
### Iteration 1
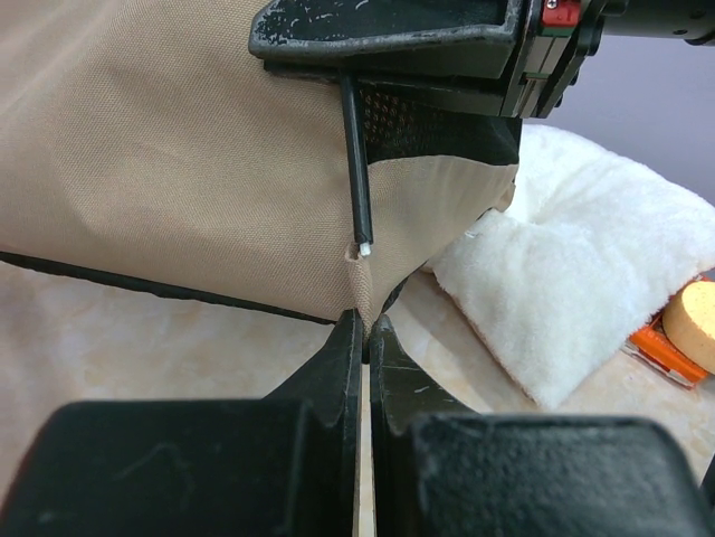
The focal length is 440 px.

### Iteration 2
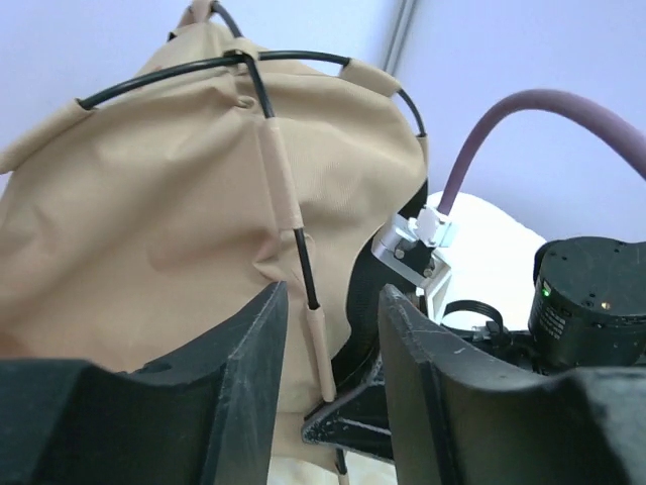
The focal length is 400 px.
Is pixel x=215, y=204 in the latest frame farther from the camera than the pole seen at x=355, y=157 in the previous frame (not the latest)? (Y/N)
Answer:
Y.
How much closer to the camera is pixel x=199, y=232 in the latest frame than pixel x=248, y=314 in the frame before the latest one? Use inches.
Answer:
8.3 inches.
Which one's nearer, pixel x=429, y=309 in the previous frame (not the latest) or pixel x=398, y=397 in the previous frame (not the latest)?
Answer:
Pixel x=398, y=397 in the previous frame (not the latest).
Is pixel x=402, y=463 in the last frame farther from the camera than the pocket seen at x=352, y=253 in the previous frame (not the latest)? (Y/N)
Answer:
N.
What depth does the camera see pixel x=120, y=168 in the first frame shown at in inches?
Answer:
6.3 inches.
